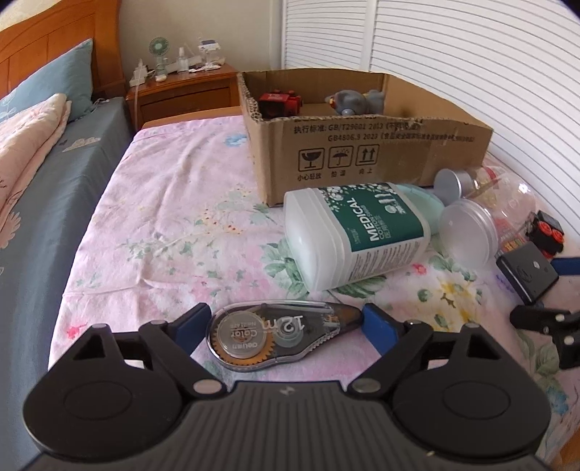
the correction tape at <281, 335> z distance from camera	13.6 centimetres
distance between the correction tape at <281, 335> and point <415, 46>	73.6 centimetres
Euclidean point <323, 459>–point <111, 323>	16.5 centimetres
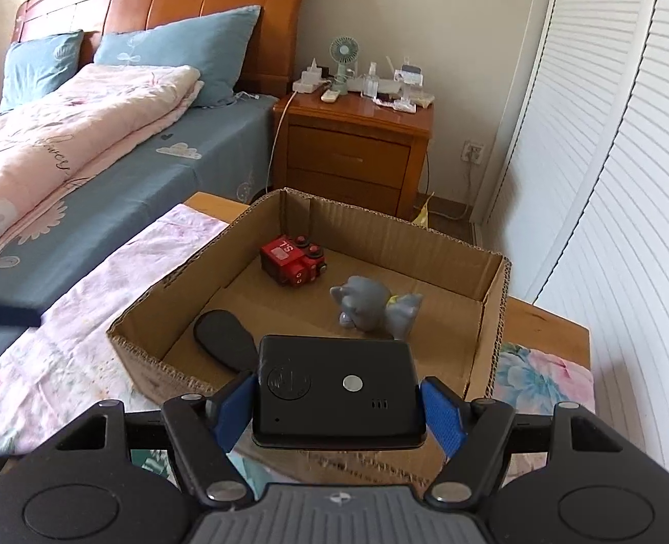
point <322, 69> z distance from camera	121.8 centimetres
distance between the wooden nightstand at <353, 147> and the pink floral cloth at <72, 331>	94.5 centimetres
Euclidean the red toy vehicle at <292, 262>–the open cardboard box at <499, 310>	19.1 centimetres
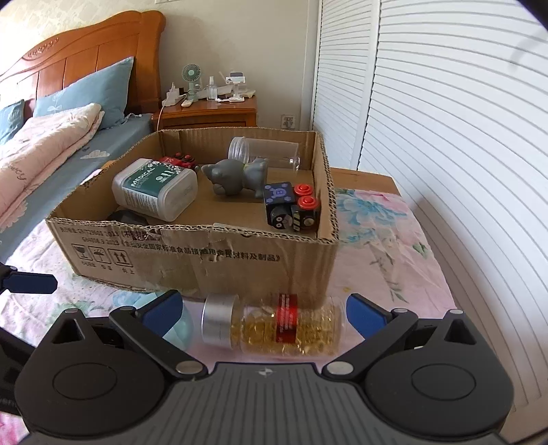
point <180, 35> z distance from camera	101.5 centimetres
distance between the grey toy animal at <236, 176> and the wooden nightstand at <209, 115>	86.6 centimetres
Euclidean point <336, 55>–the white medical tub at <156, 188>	100.8 centimetres
